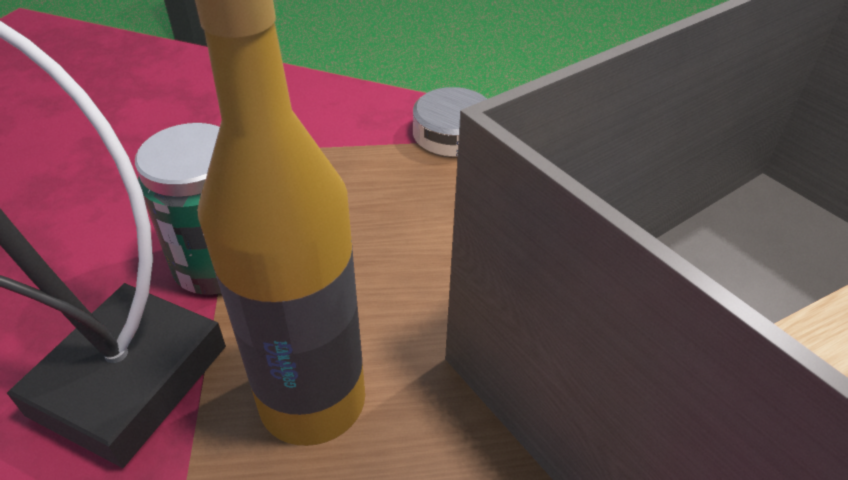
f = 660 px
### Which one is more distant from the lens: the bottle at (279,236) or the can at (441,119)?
the can

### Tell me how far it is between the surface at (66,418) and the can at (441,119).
0.415 meters

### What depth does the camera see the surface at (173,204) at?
0.461 meters

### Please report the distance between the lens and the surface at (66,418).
0.417 meters

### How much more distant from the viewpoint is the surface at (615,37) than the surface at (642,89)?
2.080 meters

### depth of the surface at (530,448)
0.435 meters

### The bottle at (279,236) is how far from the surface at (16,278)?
0.362 meters

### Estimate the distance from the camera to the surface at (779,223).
0.601 meters

